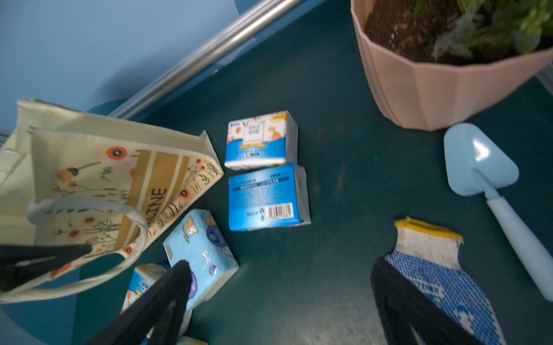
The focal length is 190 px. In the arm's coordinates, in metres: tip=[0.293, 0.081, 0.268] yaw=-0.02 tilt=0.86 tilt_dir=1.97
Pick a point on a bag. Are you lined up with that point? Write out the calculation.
Bag: at (104, 178)
Where the gripper would land if it went straight down: (343, 244)
Offset right in the image ~ -0.332 m
Offset up in the image ~ 0.087 m
Image right, in the arm's axes = (cos(yaw), sin(yaw)) = (cos(-0.02), sin(-0.02)) = (1.000, -0.020)
Image up, in the arm's axes = (-sin(yaw), cos(yaw)) = (0.020, 1.000)
Move = offset right * image right + offset up * image up = -0.332 * (1.000, -0.020) + 0.087 * (0.020, 1.000) = (-0.330, 0.094) m
New position = tip + move = (0.293, 0.081) + (-0.330, 0.094) = (-0.037, 0.175) m
Length of the move = sqrt((-0.330)**2 + 0.094**2) = 0.343 m
Lined up (within 0.02 m)? 0.343 >= 0.02, so no
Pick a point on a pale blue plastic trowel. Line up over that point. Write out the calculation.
Pale blue plastic trowel: at (481, 169)
Where the gripper would land if it went straight down: (343, 244)
Offset right in the image ~ 0.189 m
Offset up in the image ~ 0.096 m
Image right, in the arm's axes = (cos(yaw), sin(yaw)) = (cos(-0.02), sin(-0.02)) = (1.000, -0.020)
Image up, in the arm's axes = (-sin(yaw), cos(yaw)) = (0.020, 1.000)
Move = offset right * image right + offset up * image up = 0.189 * (1.000, -0.020) + 0.096 * (0.020, 1.000) = (0.191, 0.092) m
New position = tip + move = (0.293, 0.081) + (0.191, 0.092) = (0.484, 0.173) m
Length of the move = sqrt(0.191**2 + 0.092**2) = 0.212 m
Lined up to begin with (within 0.02 m)? 0.212 >= 0.02, so no
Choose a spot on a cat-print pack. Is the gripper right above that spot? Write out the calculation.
Cat-print pack: at (262, 138)
Where the gripper would land if it went straight down: (343, 244)
Offset right in the image ~ -0.121 m
Offset up in the image ~ 0.171 m
Image right, in the arm's axes = (cos(yaw), sin(yaw)) = (cos(-0.02), sin(-0.02)) = (1.000, -0.020)
Image up, in the arm's axes = (-sin(yaw), cos(yaw)) = (0.020, 1.000)
Move = offset right * image right + offset up * image up = -0.121 * (1.000, -0.020) + 0.171 * (0.020, 1.000) = (-0.118, 0.173) m
New position = tip + move = (0.293, 0.081) + (-0.118, 0.173) = (0.175, 0.254) m
Length of the move = sqrt((-0.118)**2 + 0.173**2) = 0.209 m
Lined up (within 0.02 m)? 0.209 >= 0.02, so no
